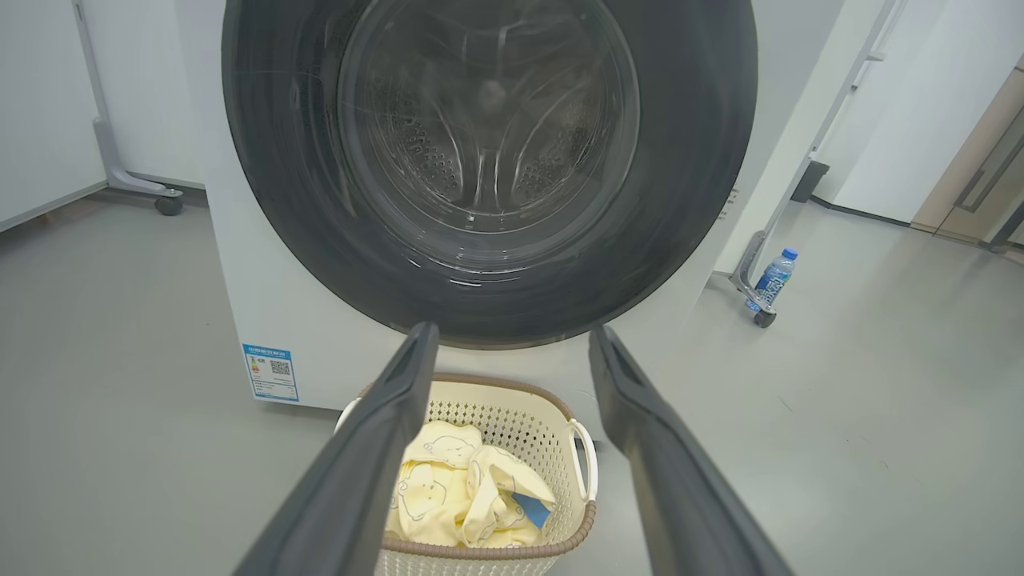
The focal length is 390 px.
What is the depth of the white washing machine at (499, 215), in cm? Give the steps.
True span ≈ 53.0 cm
Edges: (212, 215), (718, 215)
Span in the image = 718 − 212 = 506 px
Distance from the camera = focal length × true span ÷ span in the image = 390 × 53.0 ÷ 506 = 40.8 cm
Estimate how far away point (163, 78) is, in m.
0.89
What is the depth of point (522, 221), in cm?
47.6
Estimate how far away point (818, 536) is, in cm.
58.0
